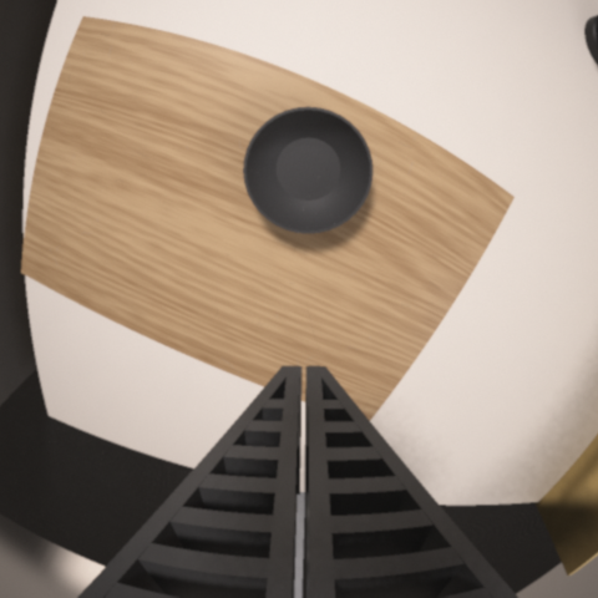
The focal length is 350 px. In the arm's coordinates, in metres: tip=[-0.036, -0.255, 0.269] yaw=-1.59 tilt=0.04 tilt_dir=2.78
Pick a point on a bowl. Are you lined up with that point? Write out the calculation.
Bowl: pixel (308, 170)
Where the gripper would land: (309, 216)
Error right in the image ≈ -0.001 m
Error up in the image ≈ 0.048 m
Image right, in the arm's axes = (cos(yaw), sin(yaw)) = (cos(-1.59), sin(-1.59)) = (-0.019, -1.000)
Image up, in the arm's axes = (-sin(yaw), cos(yaw)) = (1.000, -0.019)
Move = error right × image right + error up × image up = -0.001 × (-0.019, -1.000) + 0.048 × (1.000, -0.019) = (0.048, 0.000) m
Target = tip + move = (-0.036, -0.255) + (0.048, 0.000) = (0.012, -0.255) m
Distance to move = √(0.048² + 0.000²) = 0.048 m
Lined up (within 0.02 m)? 0.048 ≥ 0.02, so no
